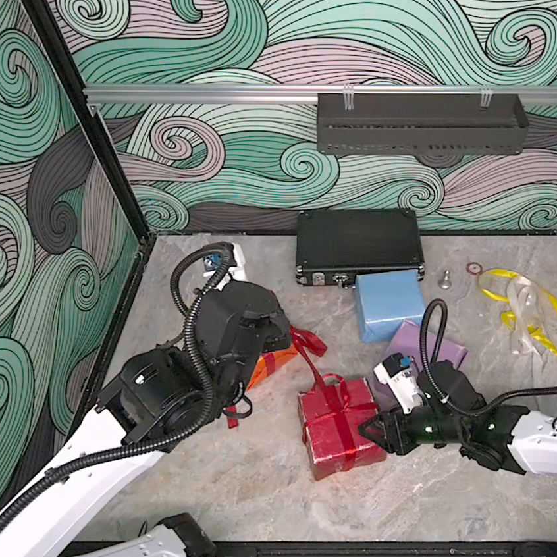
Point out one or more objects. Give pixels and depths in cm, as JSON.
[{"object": "blue gift box", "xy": [389, 300], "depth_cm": 100.9}, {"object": "black hard case", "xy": [337, 246], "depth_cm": 114.3}]
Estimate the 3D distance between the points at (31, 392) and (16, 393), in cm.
3.6
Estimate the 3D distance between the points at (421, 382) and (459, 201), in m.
0.66
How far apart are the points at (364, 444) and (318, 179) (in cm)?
63.5
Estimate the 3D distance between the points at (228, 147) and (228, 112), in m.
0.09
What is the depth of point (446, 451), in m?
0.88
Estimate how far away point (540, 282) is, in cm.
112.8
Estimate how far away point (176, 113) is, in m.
1.03
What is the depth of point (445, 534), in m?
0.79
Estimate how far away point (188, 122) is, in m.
1.04
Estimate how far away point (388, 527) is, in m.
0.80
